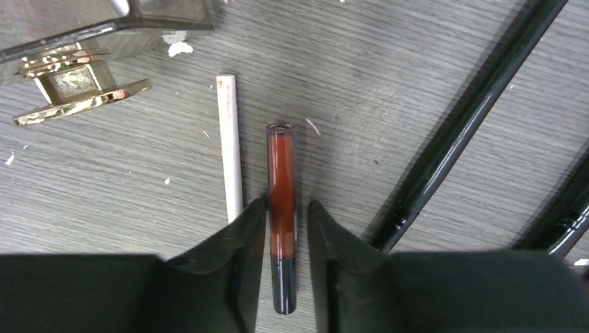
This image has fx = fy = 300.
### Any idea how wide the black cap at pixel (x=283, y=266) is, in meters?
About 0.012 meters.

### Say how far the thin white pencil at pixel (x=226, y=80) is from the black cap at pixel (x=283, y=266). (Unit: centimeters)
About 9.1 centimeters.

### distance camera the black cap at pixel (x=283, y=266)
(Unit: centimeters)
About 14.7 centimeters.

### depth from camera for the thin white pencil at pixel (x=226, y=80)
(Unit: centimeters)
About 12.4 centimeters.

